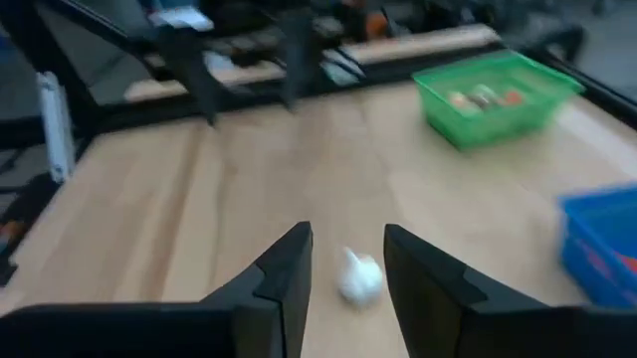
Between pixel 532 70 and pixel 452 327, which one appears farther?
pixel 532 70

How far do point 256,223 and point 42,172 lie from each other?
357 mm

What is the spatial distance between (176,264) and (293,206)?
0.129 meters

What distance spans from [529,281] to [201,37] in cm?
33.6

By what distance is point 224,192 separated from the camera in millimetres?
385

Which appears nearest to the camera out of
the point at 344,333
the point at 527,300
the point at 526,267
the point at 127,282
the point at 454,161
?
the point at 527,300

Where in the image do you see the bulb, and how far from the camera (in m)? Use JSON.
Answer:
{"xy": [359, 278], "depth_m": 0.254}

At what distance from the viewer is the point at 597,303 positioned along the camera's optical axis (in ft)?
0.777

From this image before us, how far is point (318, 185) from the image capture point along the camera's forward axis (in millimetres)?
375

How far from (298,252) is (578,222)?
0.789ft

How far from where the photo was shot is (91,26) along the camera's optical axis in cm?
42.2

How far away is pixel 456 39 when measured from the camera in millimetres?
621

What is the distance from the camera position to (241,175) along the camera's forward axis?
406 millimetres

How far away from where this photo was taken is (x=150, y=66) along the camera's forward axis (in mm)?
287

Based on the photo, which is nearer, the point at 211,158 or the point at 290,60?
the point at 290,60

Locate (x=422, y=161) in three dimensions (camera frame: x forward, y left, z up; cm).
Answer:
(38.4, -12.2, 2.2)

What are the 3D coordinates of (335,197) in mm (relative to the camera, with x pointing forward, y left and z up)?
(358, -18, -19)

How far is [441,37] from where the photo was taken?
647 millimetres
